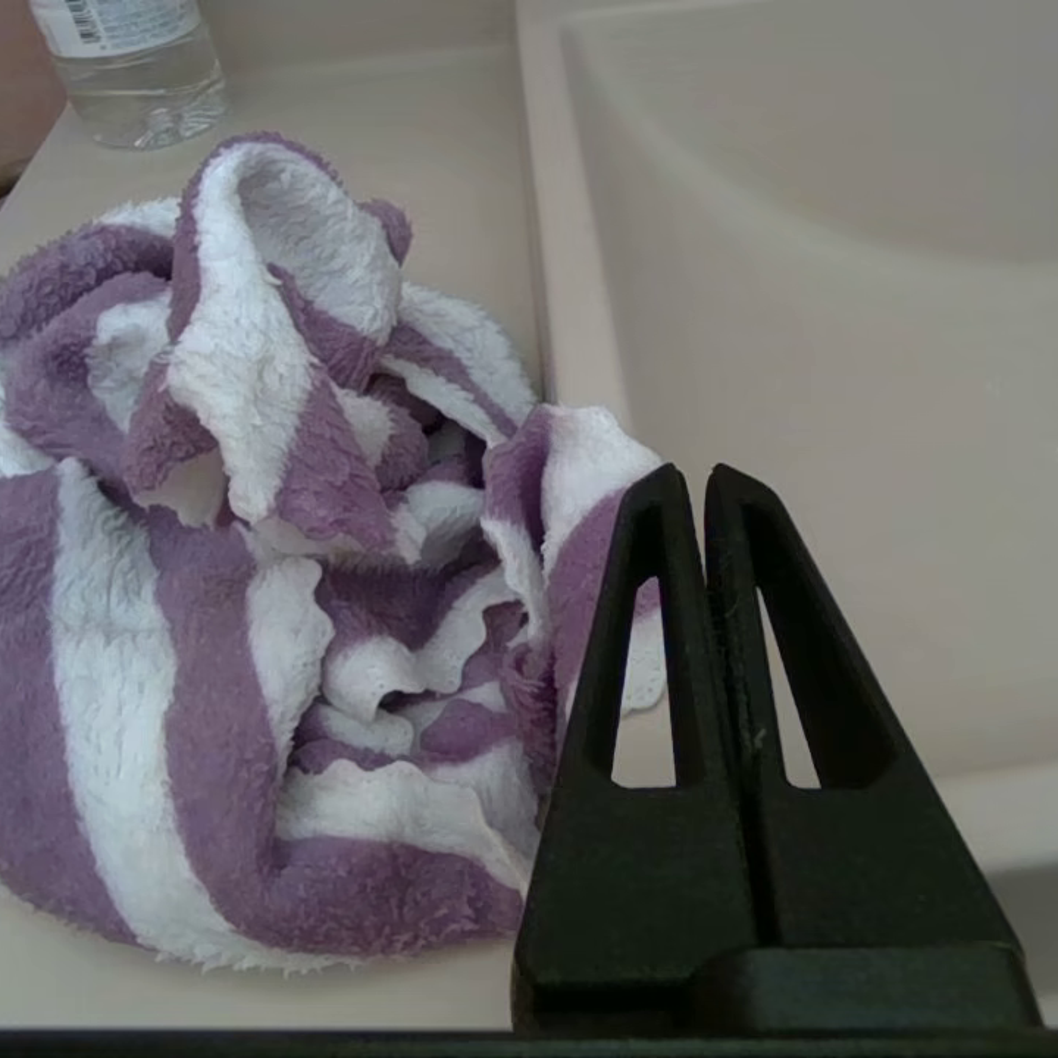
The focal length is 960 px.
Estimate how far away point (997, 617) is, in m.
0.285
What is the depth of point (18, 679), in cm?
18.7
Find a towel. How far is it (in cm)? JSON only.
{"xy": [227, 587], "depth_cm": 19.7}
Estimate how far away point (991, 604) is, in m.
0.288
